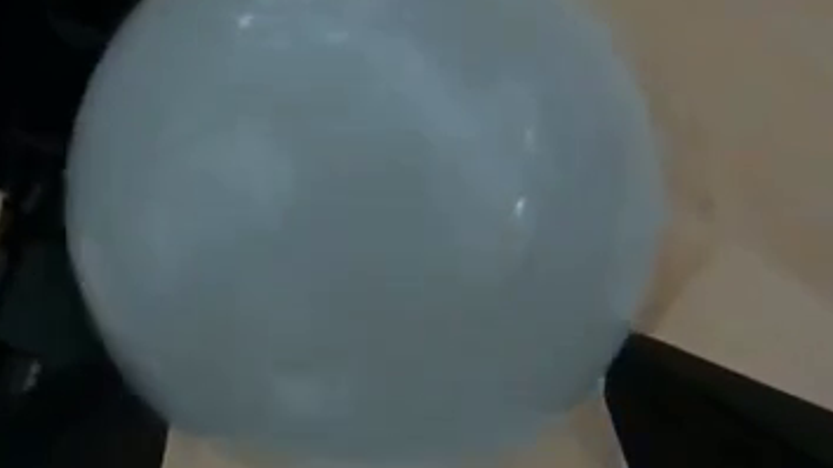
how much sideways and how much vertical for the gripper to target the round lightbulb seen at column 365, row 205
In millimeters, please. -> Left by 5 mm and up by 29 mm
